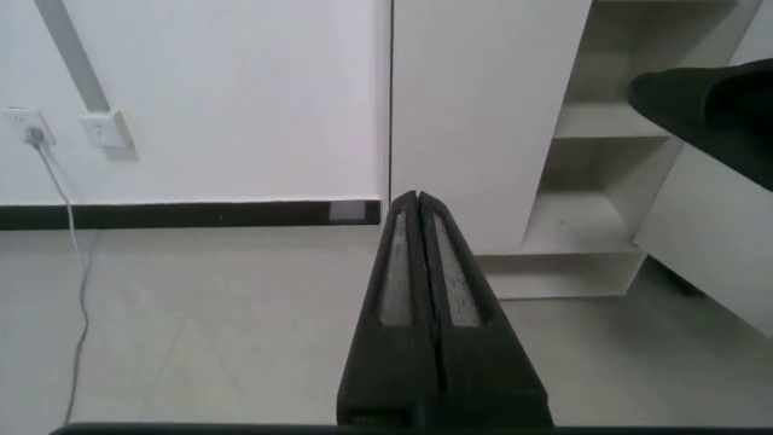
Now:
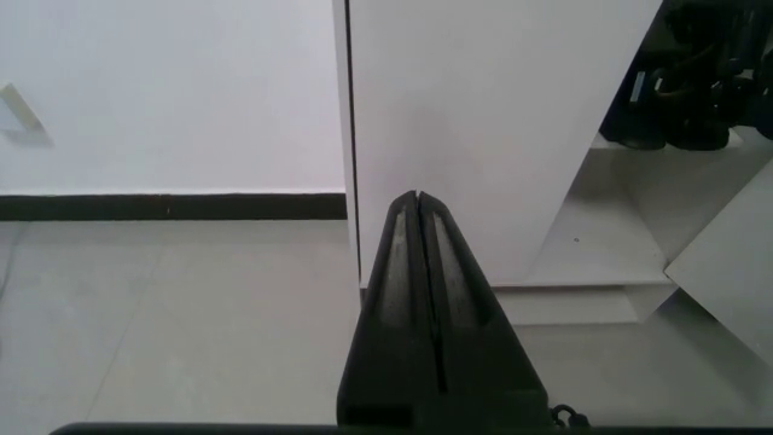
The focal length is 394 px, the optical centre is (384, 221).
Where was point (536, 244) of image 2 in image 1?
[527, 213]
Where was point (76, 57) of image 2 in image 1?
[174, 89]
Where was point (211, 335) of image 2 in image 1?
[263, 310]
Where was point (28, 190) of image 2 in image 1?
[109, 200]
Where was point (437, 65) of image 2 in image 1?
[452, 71]
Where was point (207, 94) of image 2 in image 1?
[267, 117]
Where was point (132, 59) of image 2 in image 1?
[215, 91]
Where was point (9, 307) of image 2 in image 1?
[91, 292]
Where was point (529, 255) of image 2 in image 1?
[522, 223]
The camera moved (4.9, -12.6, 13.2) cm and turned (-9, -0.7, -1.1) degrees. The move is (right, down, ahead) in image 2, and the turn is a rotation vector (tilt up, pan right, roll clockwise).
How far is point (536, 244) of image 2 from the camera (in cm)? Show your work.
Match in image 1: (527, 213)
Lens distortion: small
Without the rotation = (527, 213) rotated by (9, 0.7, 1.1) degrees = (535, 153)
Shift in y = 153 - 244 = -91 px
Pixels from centre = 153 - 221 = -68 px
Depth = (focal length * move down - pixels from centre * move ahead) / shift = (394 * (-12.6) - (-68) * 13.2) / (-91) = (-4964.4 - (-897.6)) / (-91) = -4066.8 / (-91) = 44.7 cm
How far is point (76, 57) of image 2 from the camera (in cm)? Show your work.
Match in image 1: (174, 89)
Lens distortion: small
Without the rotation = (174, 89) rotated by (9, 0.7, 1.1) degrees = (169, 13)
Shift in x = 169 - 76 = 93 px
Pixels from centre = 169 - 384 = -215 px
Depth = (focal length * move right - pixels from centre * move ahead) / shift = (394 * 4.9 - (-215) * 13.2) / 93 = (1930.6 - (-2838)) / 93 = 4768.6 / 93 = 51.3 cm
